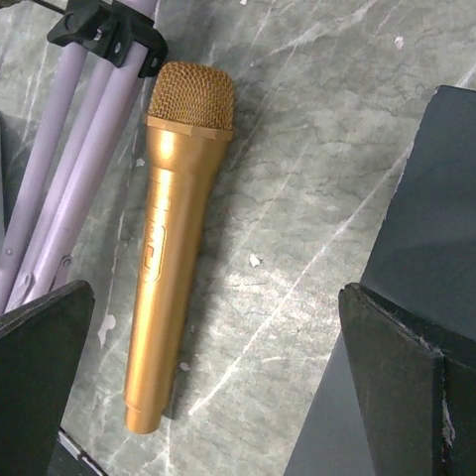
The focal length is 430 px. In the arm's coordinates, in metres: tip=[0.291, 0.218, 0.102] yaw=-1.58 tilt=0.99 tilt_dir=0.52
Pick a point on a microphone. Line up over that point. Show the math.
Microphone: at (190, 108)
Where the gripper would land: (330, 262)
Error right in the picture ≈ -0.056 m
Error up in the picture ≈ 0.077 m
Picture right, in the arm's axes = (cos(yaw), sin(yaw)) = (cos(-1.58), sin(-1.58)) = (-0.009, -1.000)
Picture up, in the arm's axes = (-sin(yaw), cos(yaw)) = (1.000, -0.009)
Move = error right × picture right + error up × picture up = -0.056 × (-0.009, -1.000) + 0.077 × (1.000, -0.009) = (0.078, 0.055) m
New position = tip + move = (0.291, 0.218) + (0.078, 0.055) = (0.369, 0.273) m
Distance to move = √(0.078² + 0.055²) = 0.095 m
Lined up before the move (within 0.02 m)? 0.095 ≥ 0.02, so no
